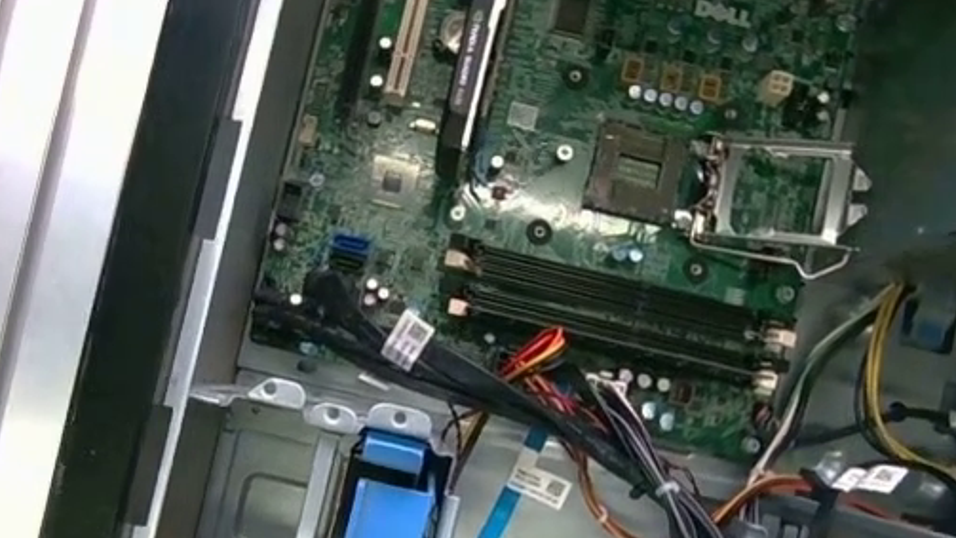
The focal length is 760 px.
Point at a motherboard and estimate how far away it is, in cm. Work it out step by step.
Position in the image: (571, 122)
Opposite edges: (311, 77), (855, 215)
Span in pixels = sqrt((855 - 311)^2 + (215 - 77)^2) = 561 px
Physical span: about 24.9 cm
Depth = focal length * physical span / span in pixels = 760 * 24.9 / 561 = 33.7 cm
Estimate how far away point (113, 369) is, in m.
0.189
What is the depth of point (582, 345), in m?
0.338
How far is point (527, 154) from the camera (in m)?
0.349
